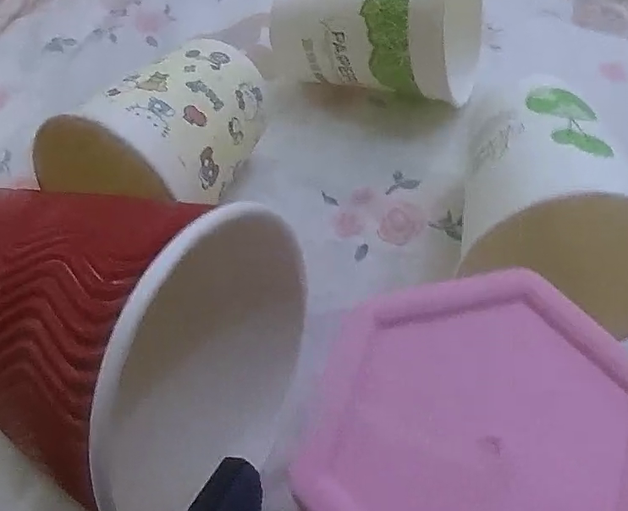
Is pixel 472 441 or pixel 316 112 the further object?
pixel 316 112

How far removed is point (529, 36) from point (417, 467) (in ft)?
0.949

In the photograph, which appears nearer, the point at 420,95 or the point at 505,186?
the point at 505,186

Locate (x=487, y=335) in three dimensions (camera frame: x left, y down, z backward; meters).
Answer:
(-0.024, 0.011, -0.069)

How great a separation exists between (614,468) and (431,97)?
0.606 feet

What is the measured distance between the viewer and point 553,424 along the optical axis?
60 mm

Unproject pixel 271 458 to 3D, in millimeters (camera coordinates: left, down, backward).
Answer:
(15, 59, -148)

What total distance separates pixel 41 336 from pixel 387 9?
0.166 m

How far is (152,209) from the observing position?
0.351 feet

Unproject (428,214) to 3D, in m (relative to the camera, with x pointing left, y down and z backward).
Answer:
(-0.043, -0.016, -0.195)

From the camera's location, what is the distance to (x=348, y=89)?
0.243 m

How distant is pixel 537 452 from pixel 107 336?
69mm

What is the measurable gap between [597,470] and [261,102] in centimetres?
17.4

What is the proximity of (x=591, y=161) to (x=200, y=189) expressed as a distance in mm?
115

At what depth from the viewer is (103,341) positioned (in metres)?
0.083

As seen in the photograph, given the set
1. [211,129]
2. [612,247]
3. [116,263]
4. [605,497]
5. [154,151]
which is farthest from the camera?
[211,129]

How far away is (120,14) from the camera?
0.994 ft

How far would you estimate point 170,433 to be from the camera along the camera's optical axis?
137 millimetres

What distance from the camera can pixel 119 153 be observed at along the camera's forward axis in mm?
142

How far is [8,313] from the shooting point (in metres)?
0.099

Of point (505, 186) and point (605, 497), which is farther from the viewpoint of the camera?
point (505, 186)

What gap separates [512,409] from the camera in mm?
62

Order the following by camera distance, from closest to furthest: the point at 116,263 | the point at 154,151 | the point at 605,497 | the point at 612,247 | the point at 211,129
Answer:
the point at 605,497, the point at 116,263, the point at 612,247, the point at 154,151, the point at 211,129
